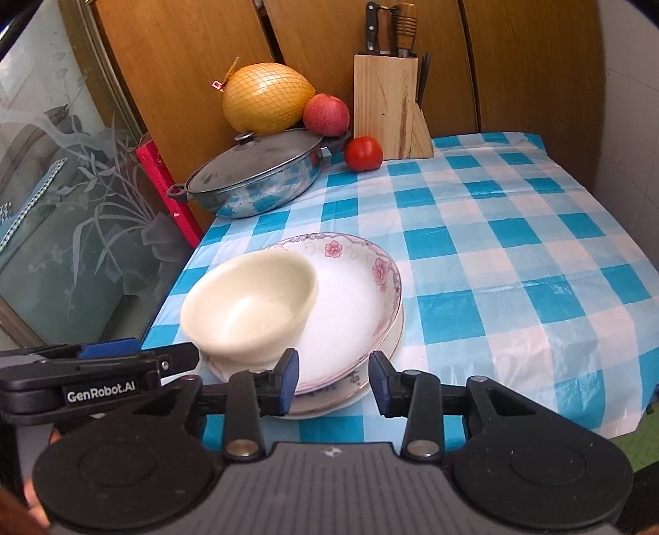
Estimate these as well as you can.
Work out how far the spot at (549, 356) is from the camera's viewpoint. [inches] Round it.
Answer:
8
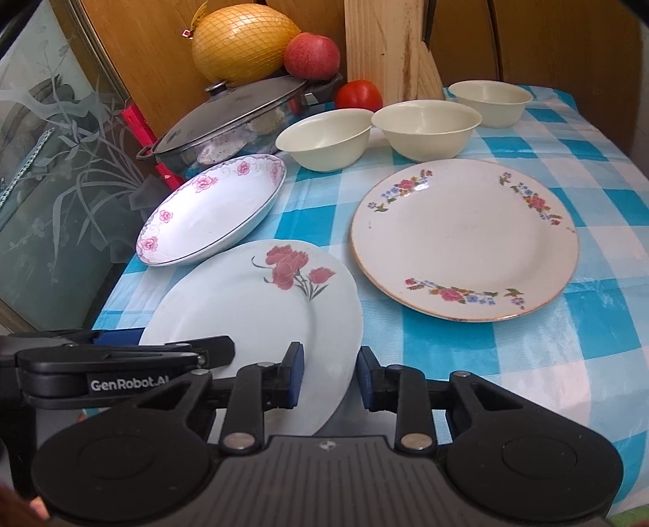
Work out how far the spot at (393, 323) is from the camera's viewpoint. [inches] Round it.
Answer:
7
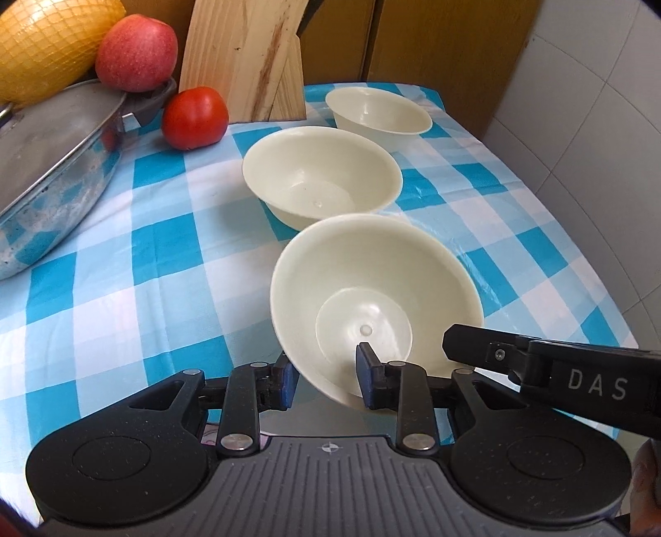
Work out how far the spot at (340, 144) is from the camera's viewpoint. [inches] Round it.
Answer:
10
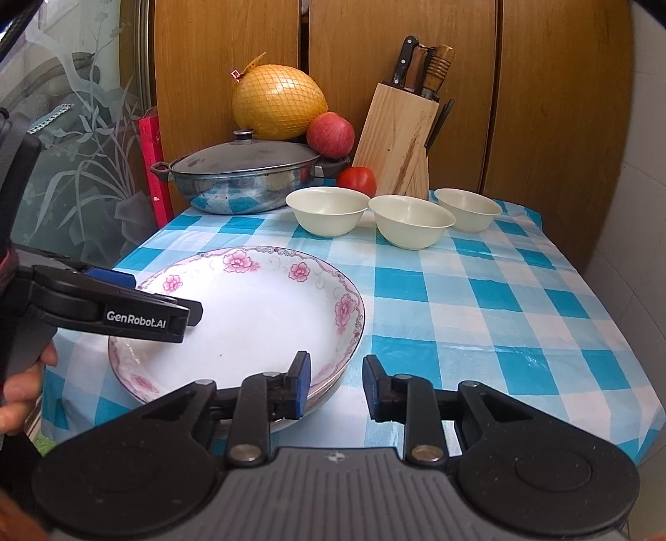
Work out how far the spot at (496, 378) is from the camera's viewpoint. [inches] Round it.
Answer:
9
